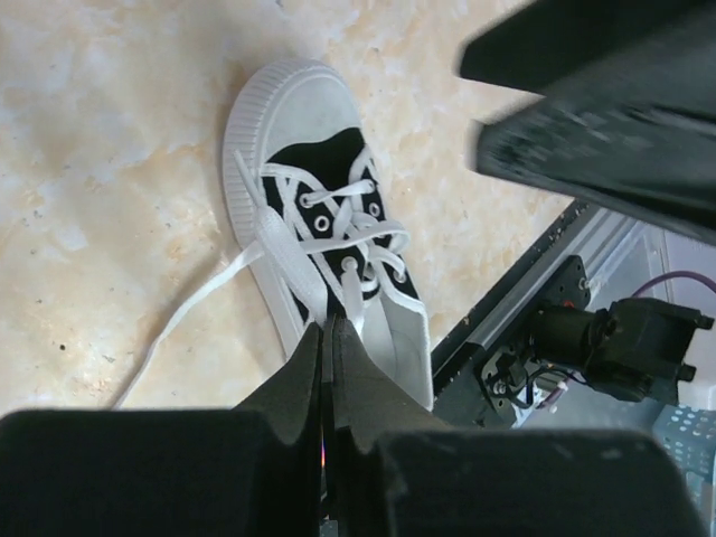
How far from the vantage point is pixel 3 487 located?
2.9 cm

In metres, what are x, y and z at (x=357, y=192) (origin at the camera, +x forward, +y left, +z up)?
(0.293, 0.001, 0.046)

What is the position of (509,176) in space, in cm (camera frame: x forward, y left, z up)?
(12.5, -3.8, 2.4)

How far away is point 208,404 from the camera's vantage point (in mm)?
311

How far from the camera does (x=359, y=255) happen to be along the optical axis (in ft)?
0.928

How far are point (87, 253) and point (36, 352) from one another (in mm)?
58

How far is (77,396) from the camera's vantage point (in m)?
0.260

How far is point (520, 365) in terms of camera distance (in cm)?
51.1

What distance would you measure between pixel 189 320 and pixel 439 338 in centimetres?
23.5

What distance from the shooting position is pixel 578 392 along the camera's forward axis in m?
0.621

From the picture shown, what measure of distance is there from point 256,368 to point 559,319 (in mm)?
317

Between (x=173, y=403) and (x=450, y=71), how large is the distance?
0.335 meters

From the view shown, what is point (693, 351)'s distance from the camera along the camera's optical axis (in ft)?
1.290

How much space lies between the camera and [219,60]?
285 mm

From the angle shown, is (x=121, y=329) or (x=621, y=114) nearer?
(x=621, y=114)

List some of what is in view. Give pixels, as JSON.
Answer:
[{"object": "laces", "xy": [231, 269]}]

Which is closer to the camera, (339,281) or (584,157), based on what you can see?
(584,157)

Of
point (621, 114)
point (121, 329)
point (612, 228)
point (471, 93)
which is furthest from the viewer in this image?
point (612, 228)
